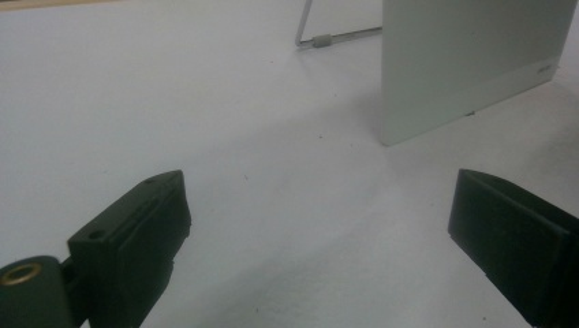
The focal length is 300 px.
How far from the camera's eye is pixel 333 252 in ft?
0.48

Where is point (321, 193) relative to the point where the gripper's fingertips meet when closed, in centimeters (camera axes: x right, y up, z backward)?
(0.9, -0.9, -5.8)

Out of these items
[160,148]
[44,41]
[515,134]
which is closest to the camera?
[160,148]

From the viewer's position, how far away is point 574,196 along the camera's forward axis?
0.18 m

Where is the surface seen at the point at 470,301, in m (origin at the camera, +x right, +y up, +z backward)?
(0.082, -0.062, -0.134)

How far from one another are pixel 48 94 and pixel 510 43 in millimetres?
350

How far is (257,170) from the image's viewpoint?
0.18m

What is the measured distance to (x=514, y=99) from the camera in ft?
0.84

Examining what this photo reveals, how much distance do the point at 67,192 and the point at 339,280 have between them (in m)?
0.15

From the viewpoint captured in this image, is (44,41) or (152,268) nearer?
(152,268)

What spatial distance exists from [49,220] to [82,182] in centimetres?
2.6

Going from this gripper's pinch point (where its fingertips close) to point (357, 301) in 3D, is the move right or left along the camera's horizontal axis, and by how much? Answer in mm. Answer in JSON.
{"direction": "right", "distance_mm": 20}

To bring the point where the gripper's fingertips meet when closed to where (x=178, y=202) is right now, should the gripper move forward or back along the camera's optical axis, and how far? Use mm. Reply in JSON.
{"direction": "back", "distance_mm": 32}

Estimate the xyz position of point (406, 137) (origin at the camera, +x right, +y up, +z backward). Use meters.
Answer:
(0.081, 0.019, -0.206)

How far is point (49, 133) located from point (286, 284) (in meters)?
0.18

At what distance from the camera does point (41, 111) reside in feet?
0.67

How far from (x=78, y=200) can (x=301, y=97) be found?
0.534 ft

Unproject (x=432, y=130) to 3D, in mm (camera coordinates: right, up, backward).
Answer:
(105, 25, -218)

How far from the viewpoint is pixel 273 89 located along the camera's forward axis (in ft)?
0.80

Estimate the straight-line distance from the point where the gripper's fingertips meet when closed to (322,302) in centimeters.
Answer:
5.6

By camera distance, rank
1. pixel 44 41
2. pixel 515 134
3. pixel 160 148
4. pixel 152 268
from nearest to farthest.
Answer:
1. pixel 152 268
2. pixel 160 148
3. pixel 515 134
4. pixel 44 41

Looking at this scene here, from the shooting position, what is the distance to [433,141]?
210 millimetres

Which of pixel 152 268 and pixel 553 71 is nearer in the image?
pixel 152 268

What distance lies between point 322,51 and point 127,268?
0.915ft

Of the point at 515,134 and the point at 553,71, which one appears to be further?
the point at 553,71

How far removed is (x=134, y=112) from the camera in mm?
211

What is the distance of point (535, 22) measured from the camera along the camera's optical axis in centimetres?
23.1
